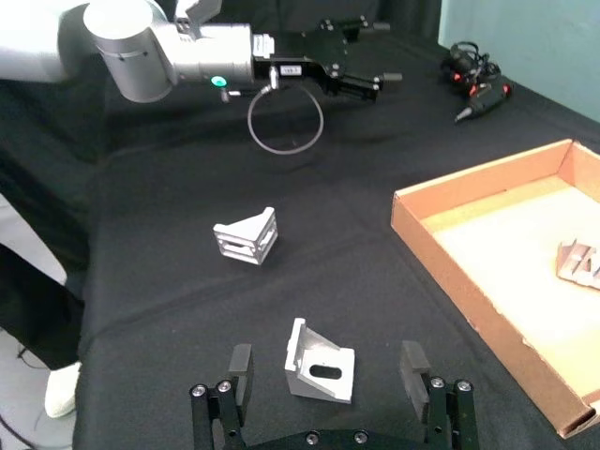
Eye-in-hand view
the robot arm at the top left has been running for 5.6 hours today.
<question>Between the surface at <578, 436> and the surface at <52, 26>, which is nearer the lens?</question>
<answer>surface at <578, 436></answer>
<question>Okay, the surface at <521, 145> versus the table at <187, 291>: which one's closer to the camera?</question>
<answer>table at <187, 291></answer>
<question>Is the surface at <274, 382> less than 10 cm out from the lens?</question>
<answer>no</answer>
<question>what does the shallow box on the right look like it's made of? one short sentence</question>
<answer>it looks like it's made of brown cardboard.</answer>
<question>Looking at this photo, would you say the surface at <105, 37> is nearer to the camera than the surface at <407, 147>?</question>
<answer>yes</answer>
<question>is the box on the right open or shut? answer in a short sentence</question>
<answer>the box is open at the top.</answer>
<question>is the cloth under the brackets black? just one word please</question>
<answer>yes</answer>
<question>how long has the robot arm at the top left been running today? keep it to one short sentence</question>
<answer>it's been running for 5.6 hours today.</answer>
